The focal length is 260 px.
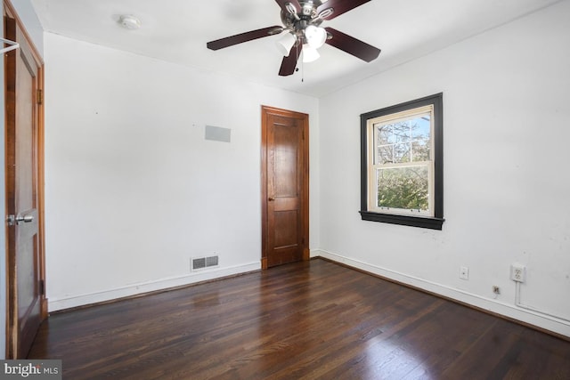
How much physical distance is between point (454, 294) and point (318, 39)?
2.67 meters

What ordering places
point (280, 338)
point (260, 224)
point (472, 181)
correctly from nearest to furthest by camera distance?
point (280, 338)
point (472, 181)
point (260, 224)

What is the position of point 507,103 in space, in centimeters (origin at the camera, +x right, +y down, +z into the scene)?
(194, -75, 226)

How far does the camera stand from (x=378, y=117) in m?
3.32

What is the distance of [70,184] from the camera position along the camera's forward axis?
244 cm

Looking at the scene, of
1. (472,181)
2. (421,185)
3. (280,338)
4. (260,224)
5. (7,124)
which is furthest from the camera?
(260,224)

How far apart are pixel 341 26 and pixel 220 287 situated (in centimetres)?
295

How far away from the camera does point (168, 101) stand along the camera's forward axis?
2918 mm

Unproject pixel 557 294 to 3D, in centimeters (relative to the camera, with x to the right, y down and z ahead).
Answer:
(211, 81, 202)

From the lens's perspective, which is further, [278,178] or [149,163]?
[278,178]

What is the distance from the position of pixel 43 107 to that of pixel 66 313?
187 centimetres

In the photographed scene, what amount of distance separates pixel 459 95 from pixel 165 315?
3.49 meters

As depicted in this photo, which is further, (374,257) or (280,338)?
(374,257)

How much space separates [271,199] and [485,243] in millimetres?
2464

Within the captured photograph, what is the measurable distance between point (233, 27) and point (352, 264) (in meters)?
3.18

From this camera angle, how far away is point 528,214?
84.7 inches

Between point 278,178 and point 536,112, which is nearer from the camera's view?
point 536,112

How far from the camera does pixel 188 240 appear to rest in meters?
3.05

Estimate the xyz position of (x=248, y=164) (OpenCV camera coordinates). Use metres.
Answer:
(-0.49, -0.35, 3.53)

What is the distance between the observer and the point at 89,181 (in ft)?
8.27

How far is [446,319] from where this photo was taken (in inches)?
89.1

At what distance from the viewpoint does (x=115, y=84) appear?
2637 millimetres

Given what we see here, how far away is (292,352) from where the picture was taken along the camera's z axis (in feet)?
5.96
